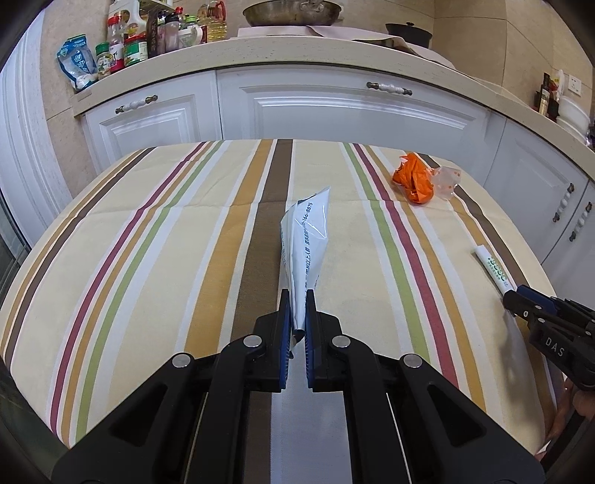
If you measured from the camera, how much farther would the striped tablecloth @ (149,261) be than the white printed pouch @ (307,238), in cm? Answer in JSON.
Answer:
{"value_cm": 4}
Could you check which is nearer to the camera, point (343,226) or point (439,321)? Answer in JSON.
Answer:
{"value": "point (439,321)"}
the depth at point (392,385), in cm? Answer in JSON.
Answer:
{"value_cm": 6}
